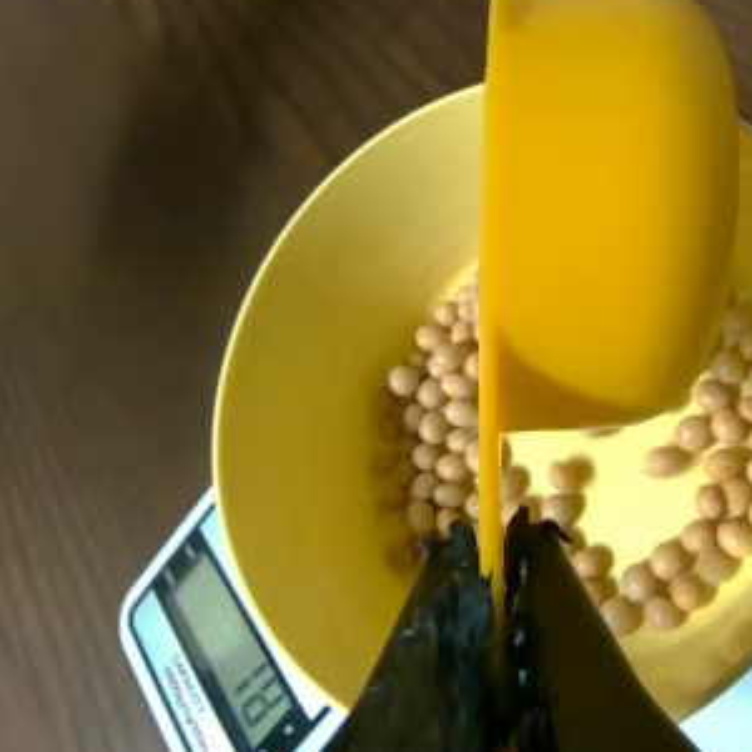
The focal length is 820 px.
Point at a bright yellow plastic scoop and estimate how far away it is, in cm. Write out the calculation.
Pixel: (610, 91)
Edge pixels: (483, 270), (726, 276)
Size in the image = sqrt((726 - 483)**2 + (276 - 270)**2) = 243 px
True size ~ 3.0 cm
Distance from the camera = focal length * true size / size in the image = 820 * 3.0 / 243 = 10.1 cm
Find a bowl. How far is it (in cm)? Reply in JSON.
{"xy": [374, 251], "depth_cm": 18.0}
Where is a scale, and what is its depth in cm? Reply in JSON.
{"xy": [241, 713], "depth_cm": 21.1}
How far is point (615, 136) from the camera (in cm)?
9.4
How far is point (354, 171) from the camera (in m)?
0.171
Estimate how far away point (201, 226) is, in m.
0.308
